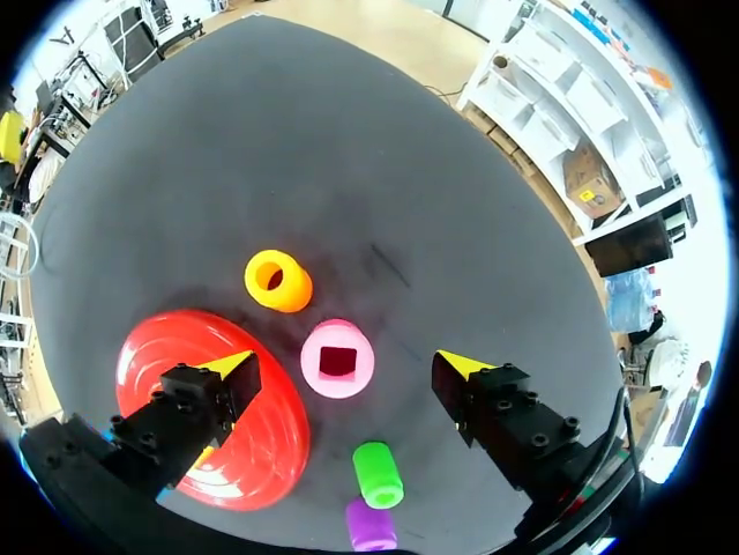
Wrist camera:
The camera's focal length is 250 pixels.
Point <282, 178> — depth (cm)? 17.6 centimeters.
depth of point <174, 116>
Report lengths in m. 0.183 meters.
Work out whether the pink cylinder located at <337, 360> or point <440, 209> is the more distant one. Point <440, 209>.
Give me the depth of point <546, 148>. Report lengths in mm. 846 millimeters.
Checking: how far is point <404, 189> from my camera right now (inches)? 7.2 inches.
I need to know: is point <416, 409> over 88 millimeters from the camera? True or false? True.
